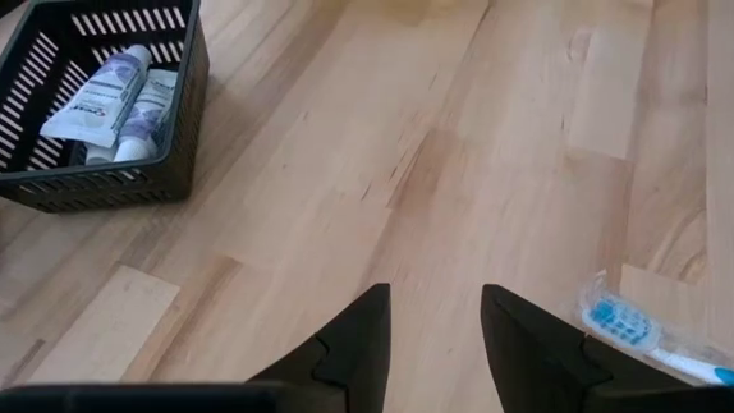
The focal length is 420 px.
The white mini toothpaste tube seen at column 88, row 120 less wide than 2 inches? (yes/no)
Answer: Yes.
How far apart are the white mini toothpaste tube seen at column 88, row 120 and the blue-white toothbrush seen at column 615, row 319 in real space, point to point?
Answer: Around 12.7 inches.
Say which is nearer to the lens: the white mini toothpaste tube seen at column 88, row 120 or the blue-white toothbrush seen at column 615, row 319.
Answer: The blue-white toothbrush.
